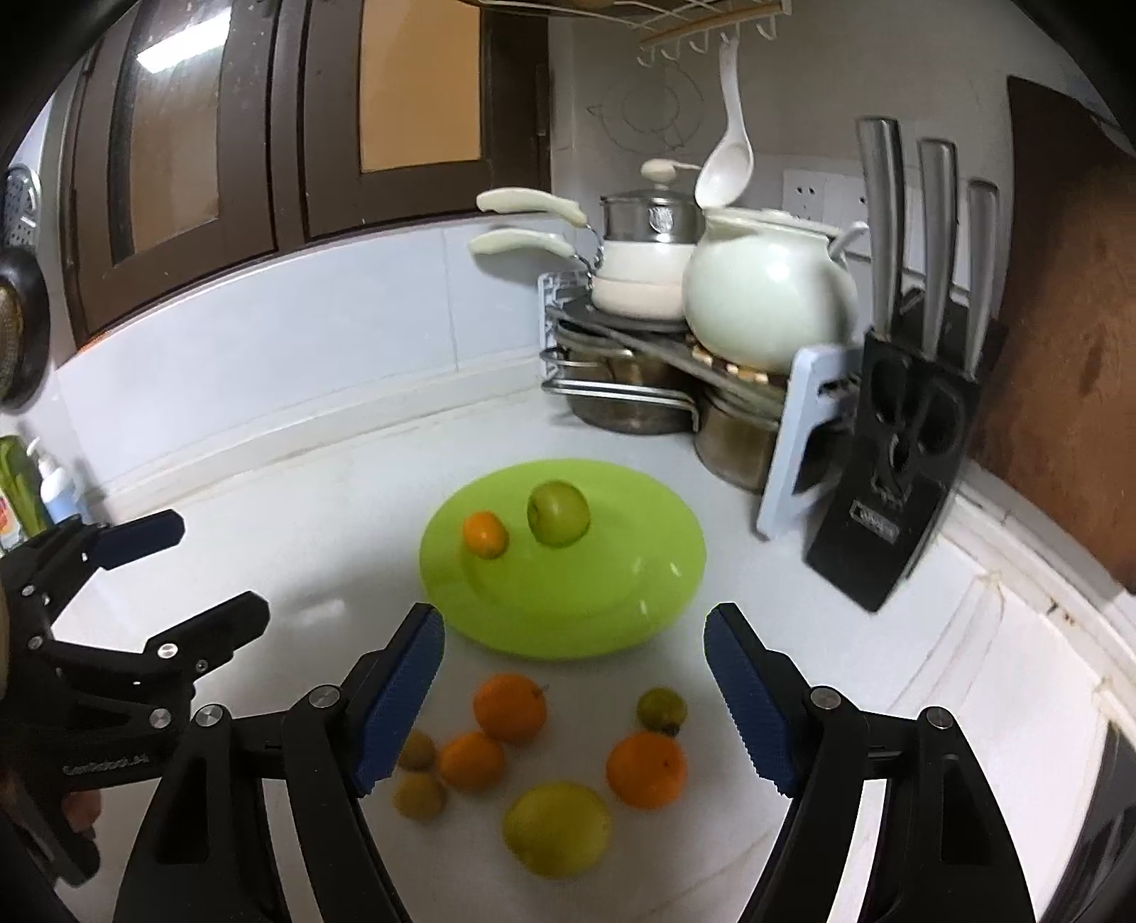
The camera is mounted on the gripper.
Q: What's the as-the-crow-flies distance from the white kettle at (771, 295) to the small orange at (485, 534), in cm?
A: 28.0
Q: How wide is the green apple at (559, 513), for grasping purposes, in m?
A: 0.050
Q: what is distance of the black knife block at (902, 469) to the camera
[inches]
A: 9.2
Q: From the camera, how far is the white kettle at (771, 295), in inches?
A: 10.8
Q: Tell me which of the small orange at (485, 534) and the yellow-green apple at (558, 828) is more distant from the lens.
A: small orange
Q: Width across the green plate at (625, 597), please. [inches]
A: 8.6
